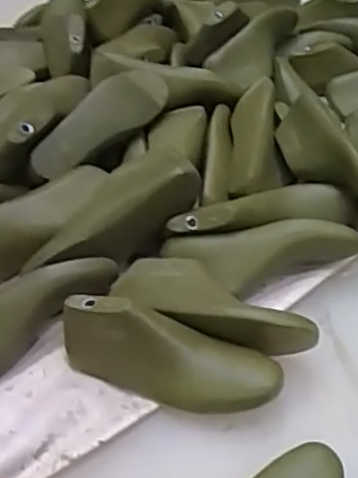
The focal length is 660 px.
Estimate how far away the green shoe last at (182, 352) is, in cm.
67.4
